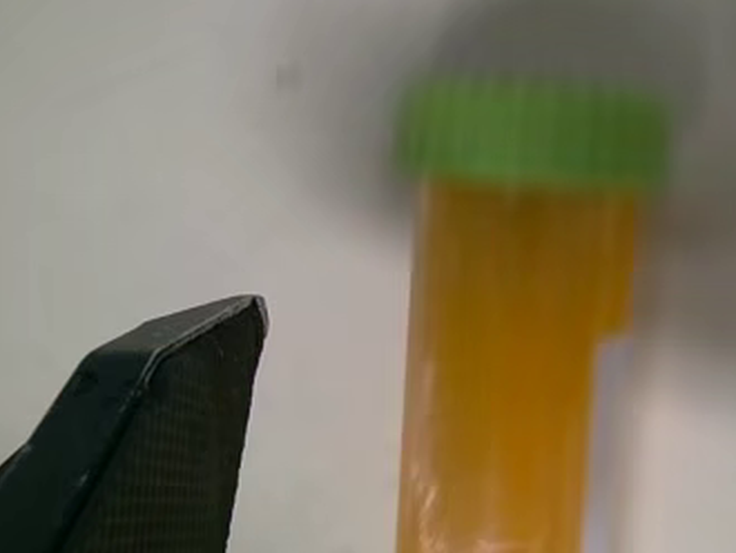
is the green cap at (536, 132) further away than 20 centimeters from cam
No
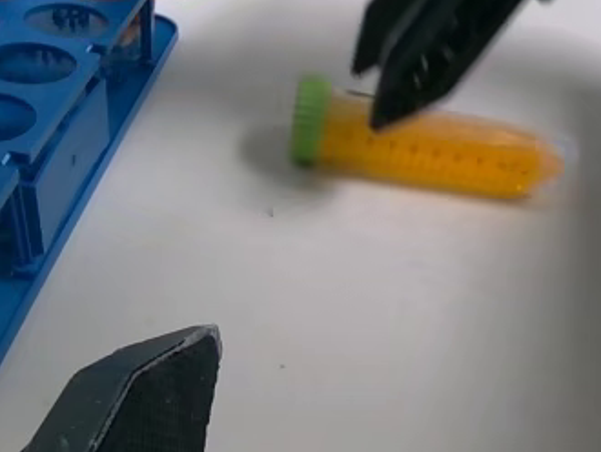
is point (569, 245) further away than 20 centimeters from cam
Yes
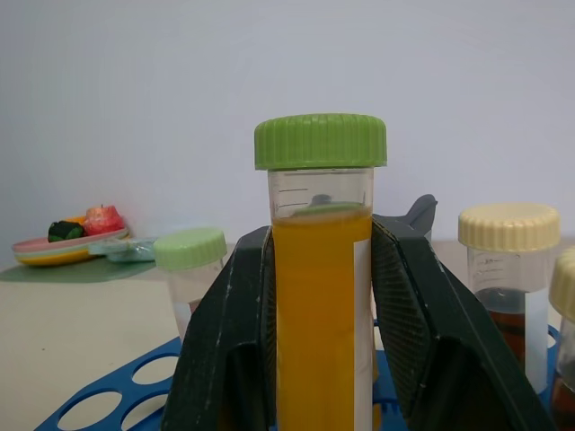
is the green cap at (321, 144) further away than 20 centimeters from cam
No
